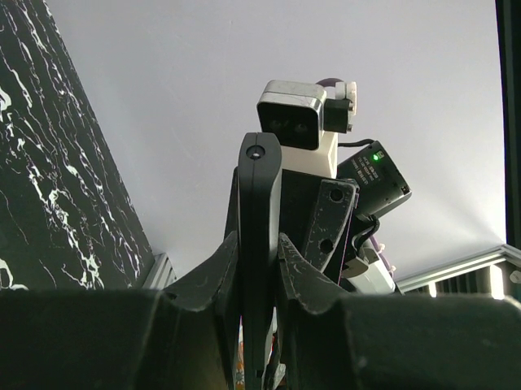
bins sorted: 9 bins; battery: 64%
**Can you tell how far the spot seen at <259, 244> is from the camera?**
100mm.

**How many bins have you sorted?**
9 bins

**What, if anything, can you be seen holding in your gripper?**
Nothing clearly visible

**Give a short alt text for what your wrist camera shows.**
Upward-tilted view of robot hardware and a pale ceiling

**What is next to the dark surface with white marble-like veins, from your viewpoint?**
A plain pale grey surface

